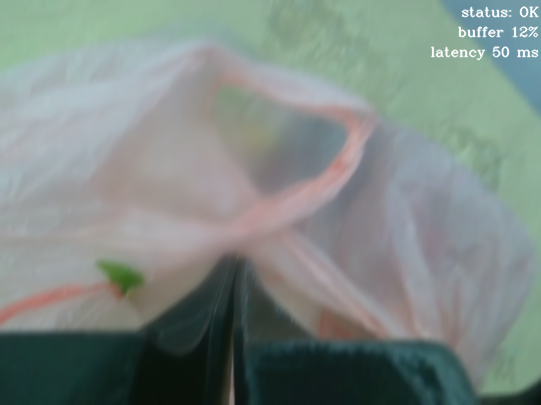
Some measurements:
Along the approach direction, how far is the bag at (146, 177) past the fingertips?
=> 106mm ahead.
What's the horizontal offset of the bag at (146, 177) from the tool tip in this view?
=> 69mm to the left, more or less.
